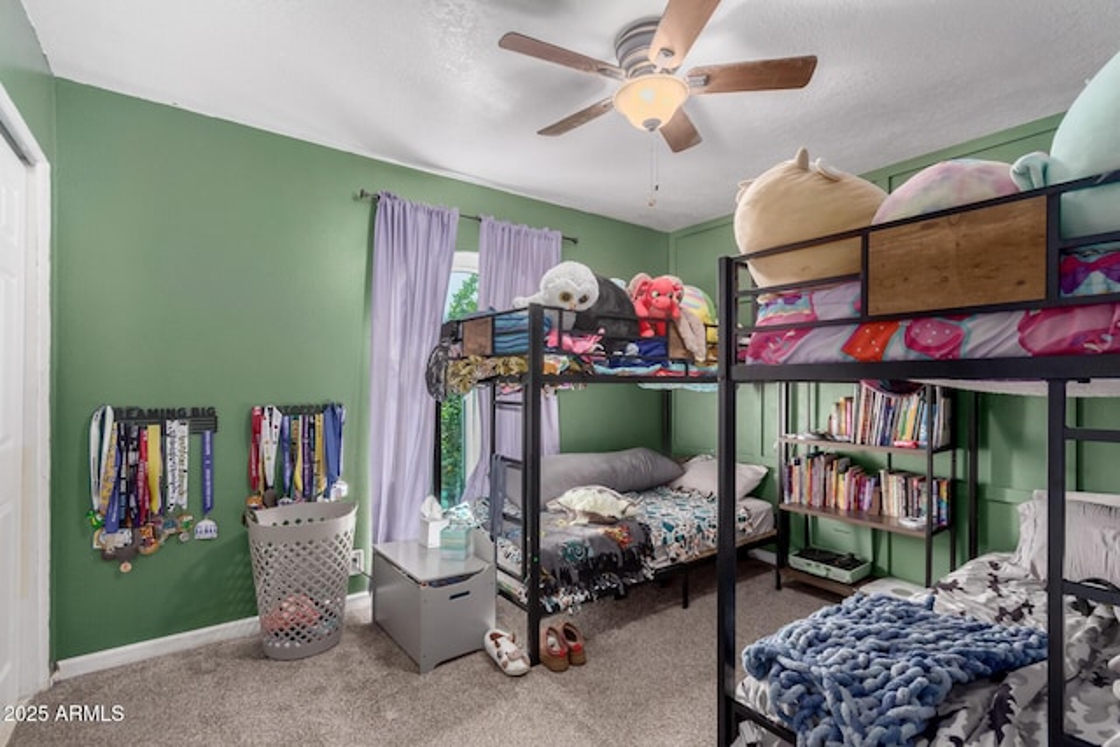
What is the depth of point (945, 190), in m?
1.130
